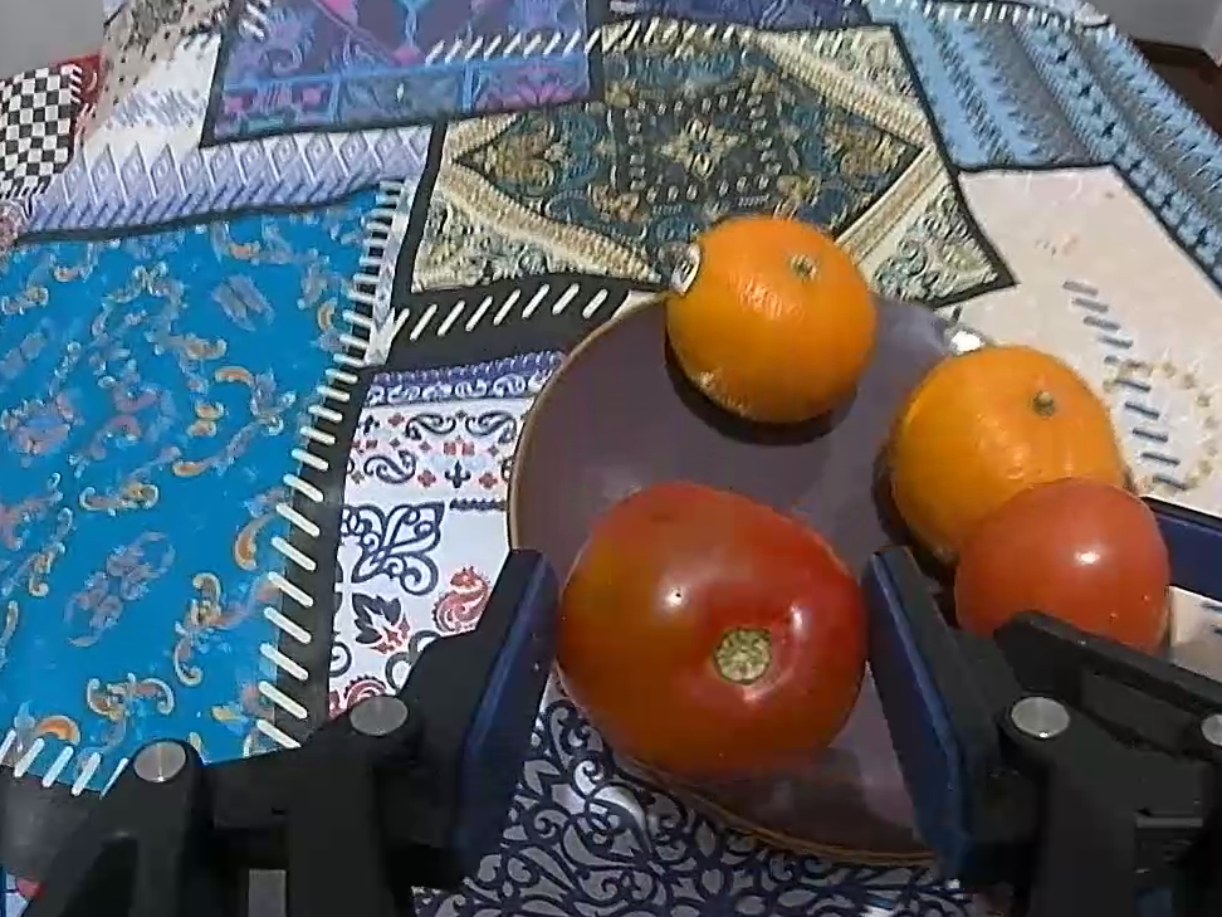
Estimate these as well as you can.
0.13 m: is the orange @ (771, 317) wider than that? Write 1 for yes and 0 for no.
0

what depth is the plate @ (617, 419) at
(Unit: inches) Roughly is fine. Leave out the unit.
9

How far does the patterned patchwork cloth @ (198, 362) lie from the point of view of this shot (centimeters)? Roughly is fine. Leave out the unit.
23

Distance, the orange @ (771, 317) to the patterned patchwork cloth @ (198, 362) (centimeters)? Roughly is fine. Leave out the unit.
20

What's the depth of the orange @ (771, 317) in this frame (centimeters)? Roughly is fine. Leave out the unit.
21

